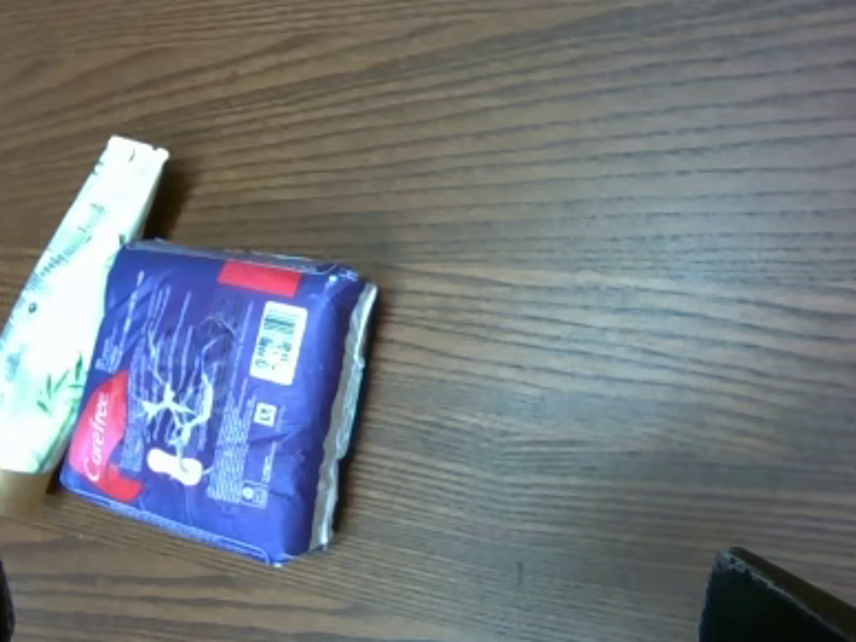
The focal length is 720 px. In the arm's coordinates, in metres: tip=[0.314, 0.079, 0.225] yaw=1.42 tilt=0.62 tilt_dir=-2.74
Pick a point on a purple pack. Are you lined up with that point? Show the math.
Purple pack: at (209, 448)
Spot straight below the gripper: (542, 448)
Offset right in the image ≈ -0.133 m
Offset up in the image ≈ 0.000 m
Image right, in the arm's axes = (cos(yaw), sin(yaw)) = (cos(1.42), sin(1.42)) = (0.150, 0.989)
Image up, in the arm's axes = (-sin(yaw), cos(yaw)) = (-0.989, 0.150)
Move = offset right * image right + offset up * image up = -0.133 * (0.150, 0.989) + 0.000 * (-0.989, 0.150) = (-0.020, -0.132) m
Target = tip + move = (0.314, 0.079) + (-0.020, -0.132) = (0.294, -0.053) m
Distance to move = sqrt((-0.020)^2 + (-0.132)^2) = 0.134 m
Lined up (within 0.02 m)? 0.134 >= 0.02, so no
